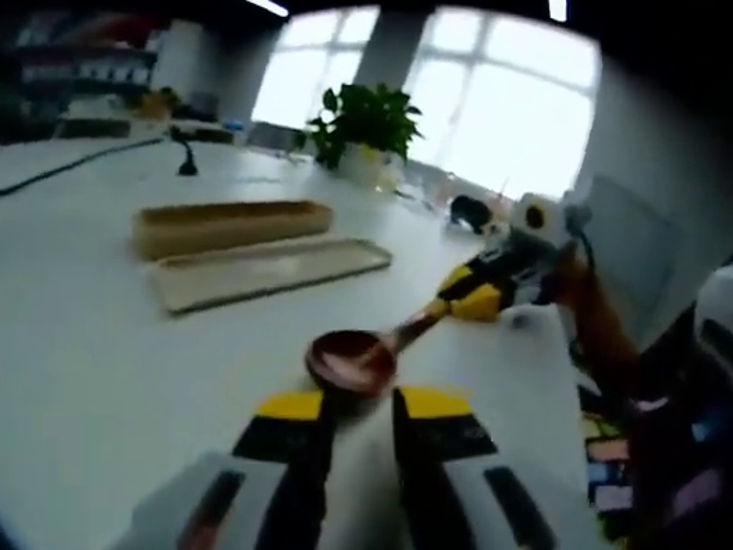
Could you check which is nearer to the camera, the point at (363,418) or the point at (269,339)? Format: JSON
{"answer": "point at (363,418)"}
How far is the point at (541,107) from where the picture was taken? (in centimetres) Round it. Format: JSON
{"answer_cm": 176}
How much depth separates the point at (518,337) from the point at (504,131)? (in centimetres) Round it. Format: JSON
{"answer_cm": 174}
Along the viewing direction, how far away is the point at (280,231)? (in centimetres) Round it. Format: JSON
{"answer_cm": 28}
